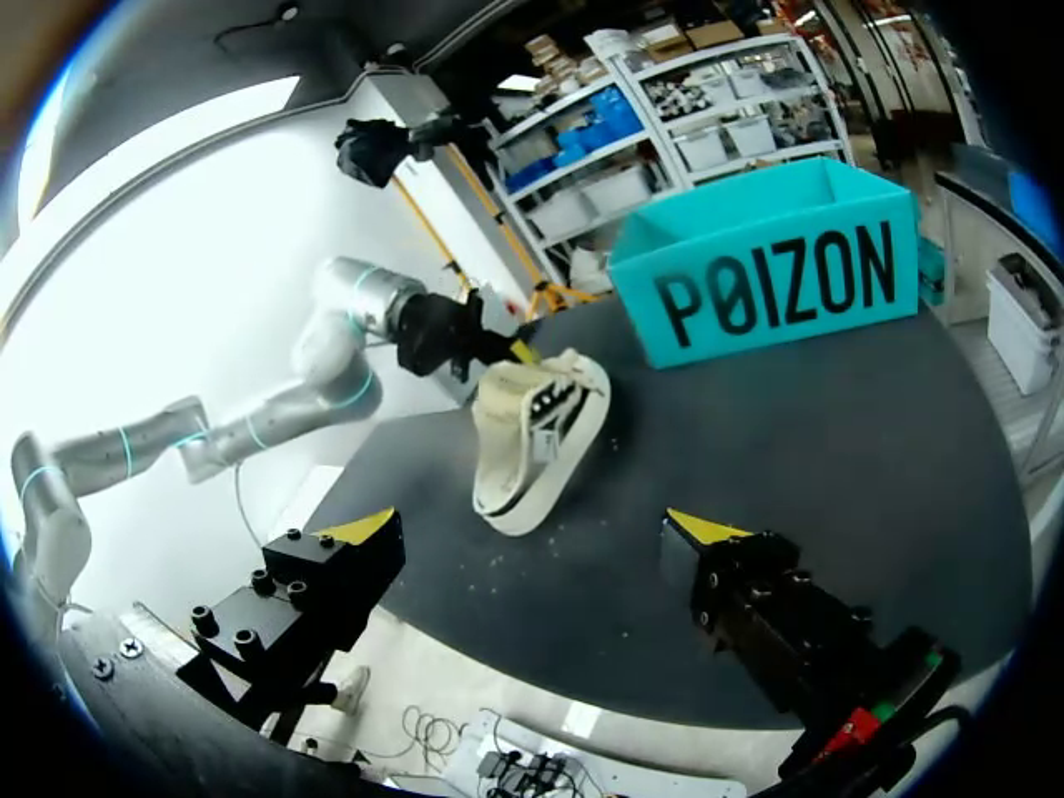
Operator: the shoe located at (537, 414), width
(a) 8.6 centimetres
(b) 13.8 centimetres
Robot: b
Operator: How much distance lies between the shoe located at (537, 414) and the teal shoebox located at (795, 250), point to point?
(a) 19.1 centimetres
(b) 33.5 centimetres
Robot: b
